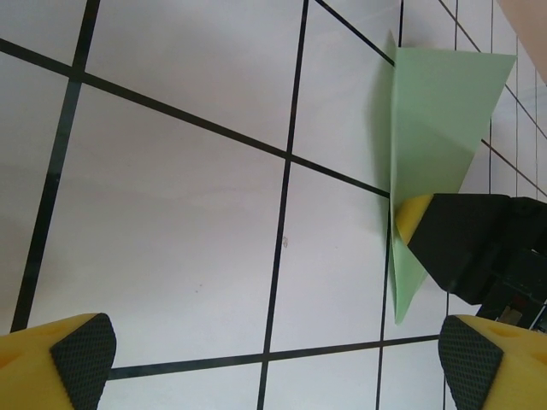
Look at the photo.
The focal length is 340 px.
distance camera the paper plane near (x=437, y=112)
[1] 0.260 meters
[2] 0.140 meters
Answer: [1]
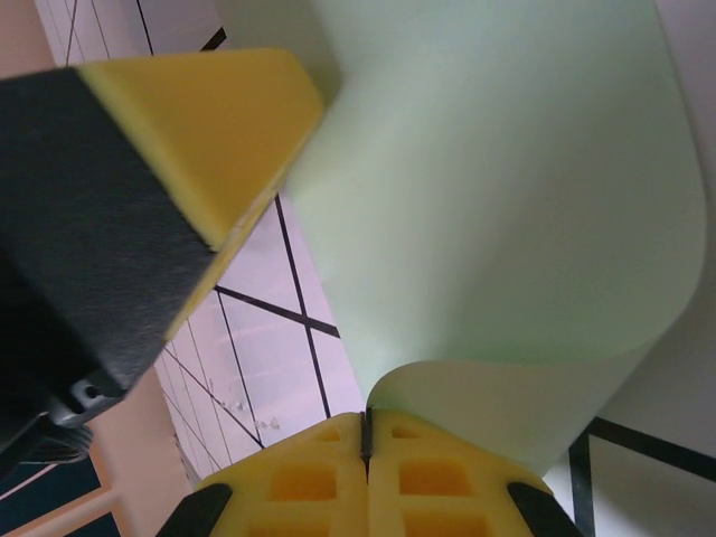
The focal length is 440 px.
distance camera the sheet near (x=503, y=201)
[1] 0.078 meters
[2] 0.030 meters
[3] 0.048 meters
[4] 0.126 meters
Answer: [1]
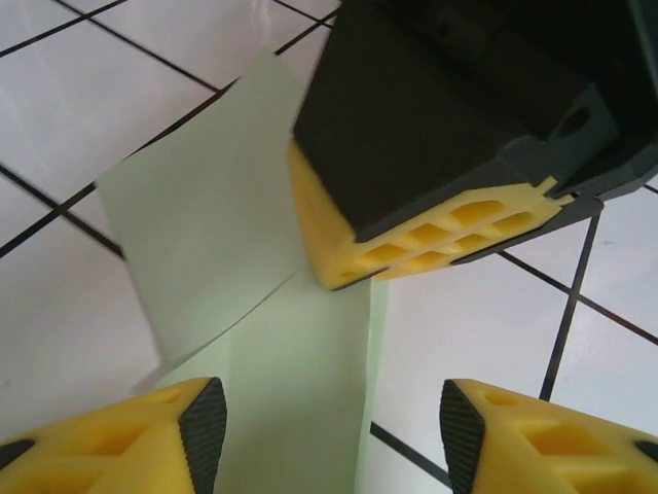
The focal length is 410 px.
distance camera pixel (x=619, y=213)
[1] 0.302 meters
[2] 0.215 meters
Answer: [2]
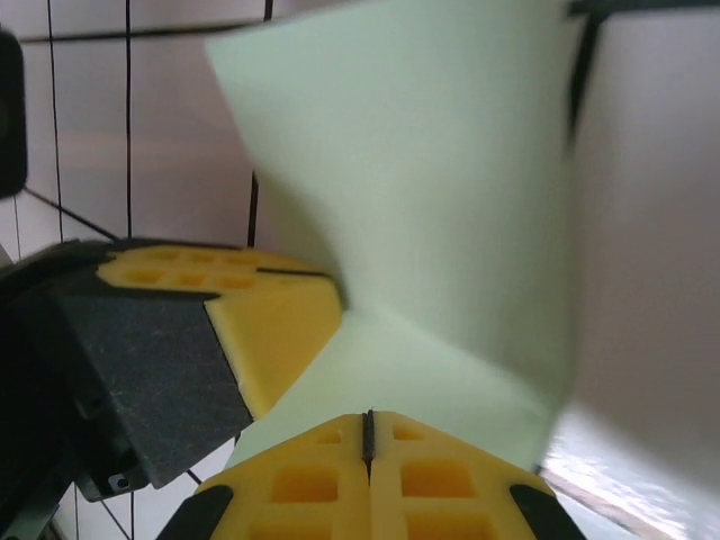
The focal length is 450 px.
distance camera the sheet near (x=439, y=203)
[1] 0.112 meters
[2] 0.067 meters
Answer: [1]
